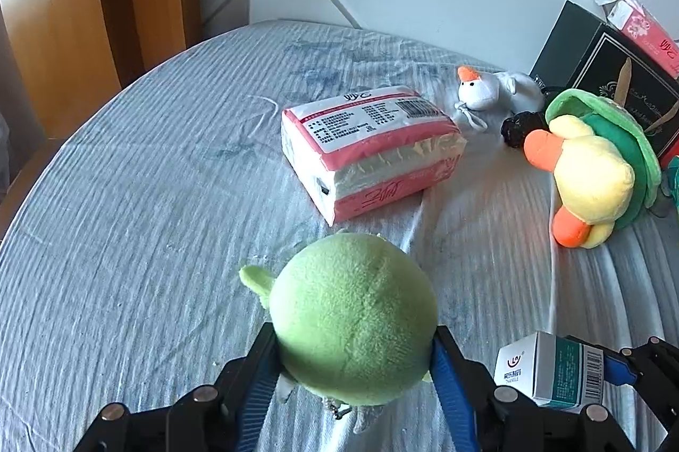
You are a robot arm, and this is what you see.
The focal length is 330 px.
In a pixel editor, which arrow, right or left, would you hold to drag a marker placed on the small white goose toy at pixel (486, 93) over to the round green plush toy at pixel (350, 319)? left
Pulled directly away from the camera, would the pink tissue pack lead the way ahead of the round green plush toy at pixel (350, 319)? yes
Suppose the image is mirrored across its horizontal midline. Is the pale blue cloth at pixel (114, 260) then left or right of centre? left
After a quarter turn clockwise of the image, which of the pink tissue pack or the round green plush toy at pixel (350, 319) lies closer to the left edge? the round green plush toy
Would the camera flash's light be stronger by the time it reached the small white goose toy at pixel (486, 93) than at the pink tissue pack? no
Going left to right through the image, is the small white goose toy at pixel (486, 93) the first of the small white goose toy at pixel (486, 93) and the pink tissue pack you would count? no
